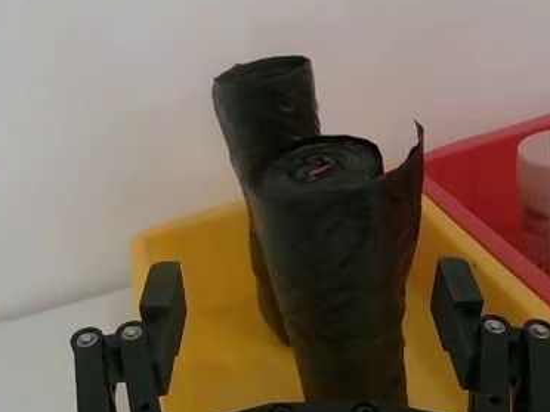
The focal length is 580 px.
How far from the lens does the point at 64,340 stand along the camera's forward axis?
42.2 centimetres

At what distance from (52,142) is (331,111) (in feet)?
0.628

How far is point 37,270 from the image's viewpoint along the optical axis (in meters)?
0.431

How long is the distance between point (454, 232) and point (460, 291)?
169mm

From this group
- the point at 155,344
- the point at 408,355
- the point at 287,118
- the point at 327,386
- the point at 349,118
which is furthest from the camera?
the point at 349,118

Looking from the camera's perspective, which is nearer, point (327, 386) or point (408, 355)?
point (327, 386)

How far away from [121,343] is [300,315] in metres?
0.076

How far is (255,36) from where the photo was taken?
38.7 cm

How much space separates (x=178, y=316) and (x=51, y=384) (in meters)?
0.266

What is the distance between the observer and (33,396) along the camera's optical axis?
377 millimetres

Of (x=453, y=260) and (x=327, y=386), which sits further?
(x=327, y=386)

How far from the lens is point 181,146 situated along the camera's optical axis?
1.345 feet

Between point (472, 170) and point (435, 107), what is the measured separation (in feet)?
0.183

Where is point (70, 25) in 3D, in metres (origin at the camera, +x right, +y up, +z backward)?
(-0.122, 0.107, -0.354)

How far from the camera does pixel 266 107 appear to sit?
0.288m

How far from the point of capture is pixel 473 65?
1.443 ft

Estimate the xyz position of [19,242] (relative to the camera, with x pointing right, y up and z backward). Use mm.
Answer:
(-180, -26, -414)

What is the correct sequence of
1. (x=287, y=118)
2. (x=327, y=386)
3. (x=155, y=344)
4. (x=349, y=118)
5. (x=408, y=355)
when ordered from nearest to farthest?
(x=155, y=344)
(x=327, y=386)
(x=287, y=118)
(x=408, y=355)
(x=349, y=118)

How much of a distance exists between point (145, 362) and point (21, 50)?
27.3cm

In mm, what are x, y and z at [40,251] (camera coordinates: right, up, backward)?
(-169, -33, -422)

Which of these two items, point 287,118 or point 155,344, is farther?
point 287,118

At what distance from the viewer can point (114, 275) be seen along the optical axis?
1.472 ft

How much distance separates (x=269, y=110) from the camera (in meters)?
0.289
